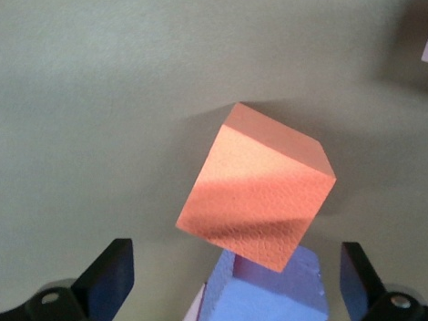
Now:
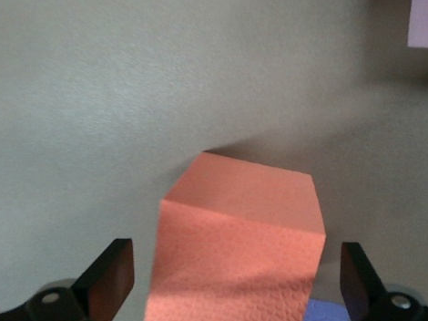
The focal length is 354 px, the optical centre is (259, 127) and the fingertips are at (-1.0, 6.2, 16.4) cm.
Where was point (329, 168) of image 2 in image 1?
[335, 140]
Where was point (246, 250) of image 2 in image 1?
[275, 177]
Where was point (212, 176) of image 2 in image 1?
[252, 120]
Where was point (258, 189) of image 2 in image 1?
[285, 139]
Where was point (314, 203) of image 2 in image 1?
[325, 159]
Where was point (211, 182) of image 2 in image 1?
[252, 125]
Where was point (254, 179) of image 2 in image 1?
[281, 131]
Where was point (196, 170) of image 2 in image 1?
[238, 113]
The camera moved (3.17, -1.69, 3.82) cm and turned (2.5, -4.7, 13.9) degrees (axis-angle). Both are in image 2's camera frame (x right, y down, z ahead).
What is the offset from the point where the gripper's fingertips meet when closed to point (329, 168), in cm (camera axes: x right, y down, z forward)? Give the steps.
In image 1: (335, 140)
Lens distortion: small
Corrected for the turn = (335, 140) rotated by (-2.5, 4.7, -13.9) degrees = (369, 133)
Parallax in x = 369 - 329 = 40 px
Pixels from centre = 369 - 259 = 110 px
Depth = (focal length * move right - pixels from centre * move ahead) / parallax = (354 * 3.17 - 110 * 3.82) / 40 = (1122.18 - 420.2) / 40 = 701.98 / 40 = 17.5 cm
Right of the camera = (x - centre x) * depth / focal length = (329 - 259) * 17.5 / 354 = 3.5 cm
Down from the camera = (y - centre y) * depth / focal length = (168 - 127) * 17.5 / 354 = 2.0 cm
Offset = (right, down, depth) - fingertips = (3.5, 2.0, 17.5) - (-1.0, 6.2, 16.4) = (4.5, -4.2, 1.1) cm
Is that point where the fingertips would close? no
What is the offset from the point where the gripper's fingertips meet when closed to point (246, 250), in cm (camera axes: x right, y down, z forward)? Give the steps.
In image 1: (275, 177)
Lens distortion: small
Corrected for the turn = (275, 177) rotated by (-2.5, 4.7, -13.9) degrees = (318, 184)
Parallax in x = 318 - 246 = 72 px
Pixels from centre = 318 - 259 = 59 px
Depth = (focal length * move right - pixels from centre * move ahead) / parallax = (354 * 3.17 - 59 * 3.82) / 72 = (1122.18 - 225.38) / 72 = 896.8 / 72 = 12.5 cm
Right of the camera = (x - centre x) * depth / focal length = (246 - 259) * 12.5 / 354 = -0.5 cm
Down from the camera = (y - centre y) * depth / focal length = (250 - 127) * 12.5 / 354 = 4.3 cm
Offset = (right, down, depth) - fingertips = (-0.5, 4.3, 12.5) - (-1.0, 6.2, 16.4) = (0.5, -1.9, -3.9) cm
Is that point where the fingertips would close? no
